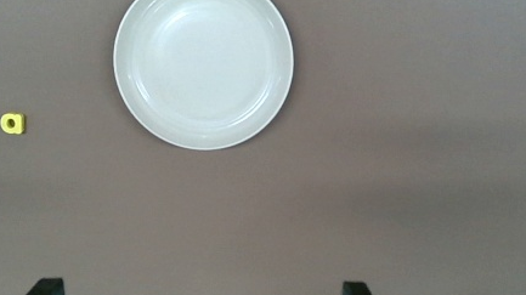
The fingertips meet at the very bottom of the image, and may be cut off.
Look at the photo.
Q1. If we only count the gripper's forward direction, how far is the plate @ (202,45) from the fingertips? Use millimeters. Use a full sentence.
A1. The plate @ (202,45) lies ahead of the gripper tips, along the gripper axis, by 386 millimeters.

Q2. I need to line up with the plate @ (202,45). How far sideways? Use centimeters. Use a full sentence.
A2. Centering the tool tip on the plate @ (202,45) calls for a sideways translation of 2.7 centimeters to the left.

